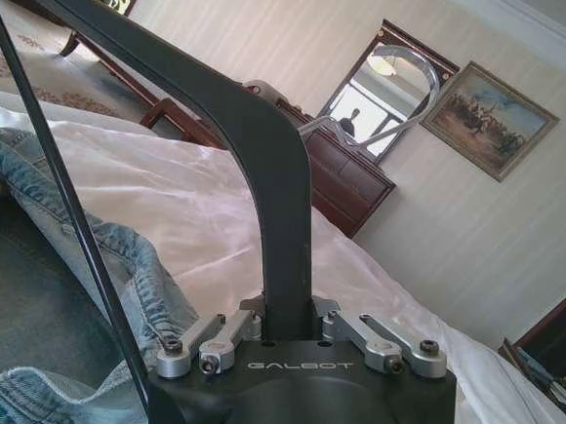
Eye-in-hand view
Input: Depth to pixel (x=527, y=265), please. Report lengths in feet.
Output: 10.3 feet
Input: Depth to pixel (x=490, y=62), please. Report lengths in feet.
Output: 10.2 feet
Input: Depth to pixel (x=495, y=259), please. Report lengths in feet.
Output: 10.6 feet
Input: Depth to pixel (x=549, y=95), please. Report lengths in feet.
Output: 9.9 feet
